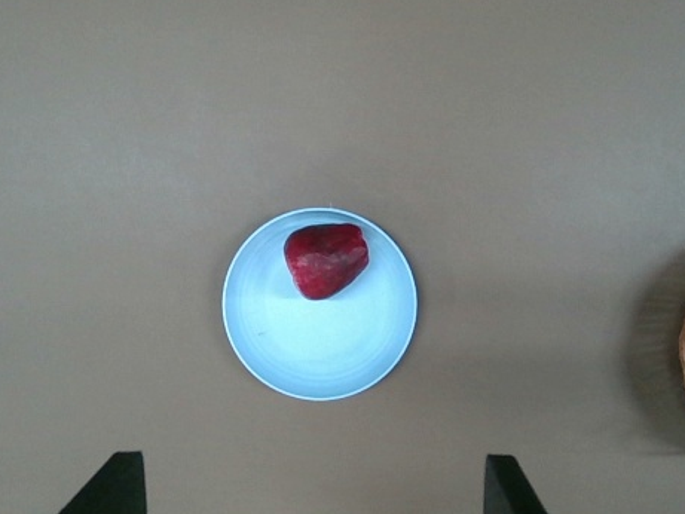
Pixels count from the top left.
- what is distance of the spot at pixel (104, 80) to the camera
In cm, please.
- 60.0 centimetres
- what is distance of the spot at pixel (455, 219) to the camera
In cm, please.
- 60.8 centimetres
- what is distance of the spot at pixel (442, 119) to the camera
In cm, please.
- 60.2 centimetres
- what is distance of the spot at pixel (443, 441) to the camera
In cm, please.
- 62.0 centimetres
- what is distance of the spot at pixel (627, 285) to the camera
In cm, please.
- 61.1 centimetres
- what is distance of the spot at pixel (308, 174) to the camera
In cm, please.
- 60.5 centimetres
- Quick one: depth of the spot at pixel (228, 343) (cm)?
- 61.4 centimetres
- For the log: distance between the spot at pixel (627, 285) and the spot at pixel (455, 219) (cm)?
- 20.0 centimetres
